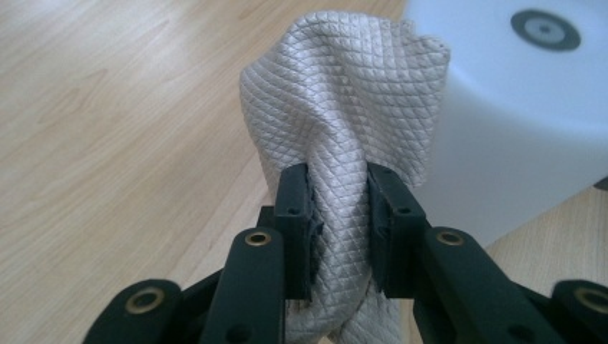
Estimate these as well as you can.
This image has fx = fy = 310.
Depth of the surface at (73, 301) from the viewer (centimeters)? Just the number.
16.0
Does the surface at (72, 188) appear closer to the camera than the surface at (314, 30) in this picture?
No
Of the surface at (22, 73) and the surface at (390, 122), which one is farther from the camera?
surface at (22, 73)
